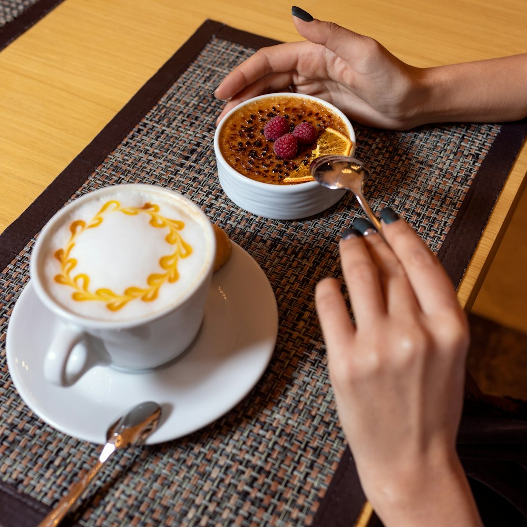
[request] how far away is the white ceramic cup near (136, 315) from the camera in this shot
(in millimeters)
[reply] around 434 millimeters
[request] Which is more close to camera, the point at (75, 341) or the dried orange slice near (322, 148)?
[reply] the point at (75, 341)
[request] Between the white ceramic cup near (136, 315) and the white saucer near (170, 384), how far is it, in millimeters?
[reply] around 59 millimeters
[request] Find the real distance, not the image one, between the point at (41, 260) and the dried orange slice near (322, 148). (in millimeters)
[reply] around 207 millimeters
